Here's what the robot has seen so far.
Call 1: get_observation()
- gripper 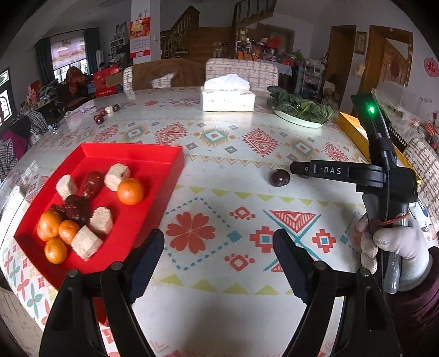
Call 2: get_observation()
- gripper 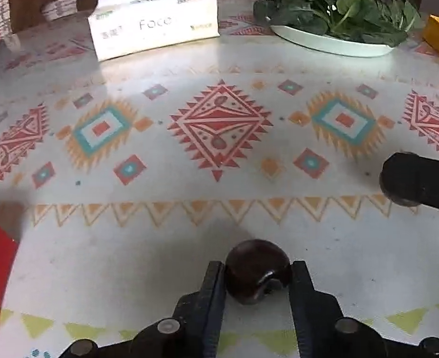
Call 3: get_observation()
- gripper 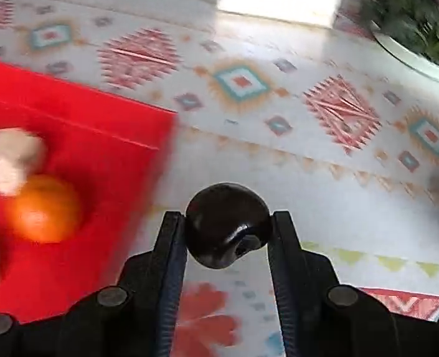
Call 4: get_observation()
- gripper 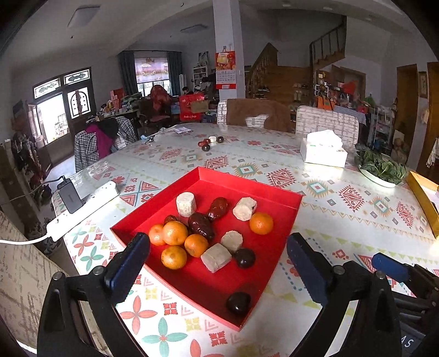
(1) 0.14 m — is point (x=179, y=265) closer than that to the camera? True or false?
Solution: False.
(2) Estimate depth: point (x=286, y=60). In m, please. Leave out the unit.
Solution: 3.409
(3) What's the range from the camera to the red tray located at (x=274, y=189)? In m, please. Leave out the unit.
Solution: 0.294
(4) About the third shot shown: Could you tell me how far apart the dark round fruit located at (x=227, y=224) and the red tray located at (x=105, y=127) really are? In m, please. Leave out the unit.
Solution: 0.153
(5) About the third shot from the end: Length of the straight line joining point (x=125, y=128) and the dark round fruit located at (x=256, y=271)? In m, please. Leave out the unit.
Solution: 0.149
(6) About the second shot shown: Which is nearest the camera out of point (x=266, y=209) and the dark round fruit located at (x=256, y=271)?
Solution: dark round fruit located at (x=256, y=271)
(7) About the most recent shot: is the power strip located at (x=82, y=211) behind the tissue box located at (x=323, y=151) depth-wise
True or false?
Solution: False.
